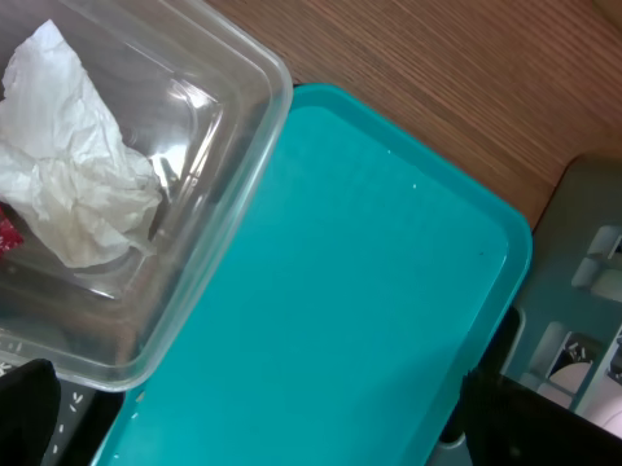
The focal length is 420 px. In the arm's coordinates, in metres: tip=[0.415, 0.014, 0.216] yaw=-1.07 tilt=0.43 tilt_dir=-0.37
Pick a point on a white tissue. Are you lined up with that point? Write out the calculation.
White tissue: at (48, 157)
Going straight down, the gripper lands at: (157, 227)
Offset right in the picture ≈ -0.063 m
Offset up in the picture ≈ 0.049 m
Picture right, in the arm's axes = (cos(yaw), sin(yaw)) = (cos(-1.07), sin(-1.07)) = (0.480, -0.877)
Picture up, in the arm's axes = (-sin(yaw), cos(yaw)) = (0.877, 0.480)
Move = offset right × picture right + offset up × picture up = -0.063 × (0.480, -0.877) + 0.049 × (0.877, 0.480) = (0.013, 0.079) m
New position = tip + move = (0.415, 0.014) + (0.013, 0.079) = (0.428, 0.093) m
Distance to move = √(0.013² + 0.079²) = 0.080 m
Lined up (within 0.02 m)? 0.080 ≥ 0.02, so no
